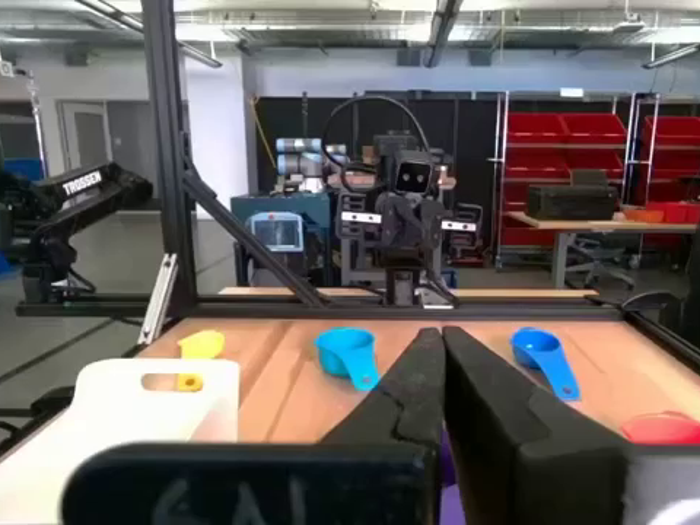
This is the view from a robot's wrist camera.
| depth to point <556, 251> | 10 feet |
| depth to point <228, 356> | 2 feet |
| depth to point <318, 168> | 9 feet |
